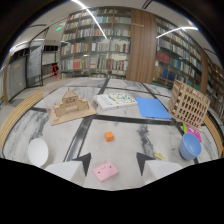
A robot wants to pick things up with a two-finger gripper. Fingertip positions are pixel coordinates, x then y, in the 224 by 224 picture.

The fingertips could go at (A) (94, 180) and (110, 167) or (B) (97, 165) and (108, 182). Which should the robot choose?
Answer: B

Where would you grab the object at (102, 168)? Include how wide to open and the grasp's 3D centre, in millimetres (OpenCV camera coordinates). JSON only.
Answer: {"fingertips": [[99, 164], [111, 180]], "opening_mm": 69, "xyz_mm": [-21, 187, 224]}

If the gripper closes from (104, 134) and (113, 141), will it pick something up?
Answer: Yes

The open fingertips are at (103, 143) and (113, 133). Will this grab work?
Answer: Yes

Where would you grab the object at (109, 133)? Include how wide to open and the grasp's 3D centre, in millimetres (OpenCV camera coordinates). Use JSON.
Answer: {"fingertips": [[102, 140], [114, 135]], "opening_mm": 59, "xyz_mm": [-14, 105, 352]}

